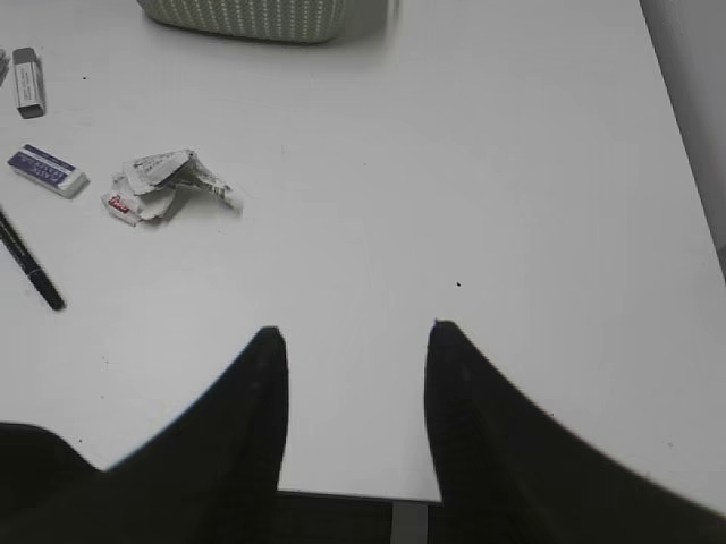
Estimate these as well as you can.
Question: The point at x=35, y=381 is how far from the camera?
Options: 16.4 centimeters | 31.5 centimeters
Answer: 31.5 centimeters

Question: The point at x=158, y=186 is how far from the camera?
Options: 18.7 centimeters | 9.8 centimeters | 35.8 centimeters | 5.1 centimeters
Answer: 35.8 centimeters

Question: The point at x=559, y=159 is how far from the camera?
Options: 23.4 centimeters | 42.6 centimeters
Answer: 42.6 centimeters

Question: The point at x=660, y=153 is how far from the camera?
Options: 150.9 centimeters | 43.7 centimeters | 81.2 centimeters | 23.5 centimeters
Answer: 43.7 centimeters

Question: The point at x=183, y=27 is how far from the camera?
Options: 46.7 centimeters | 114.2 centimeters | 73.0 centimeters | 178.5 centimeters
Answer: 46.7 centimeters

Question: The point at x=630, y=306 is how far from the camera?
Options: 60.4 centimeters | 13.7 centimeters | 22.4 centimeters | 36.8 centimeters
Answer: 36.8 centimeters

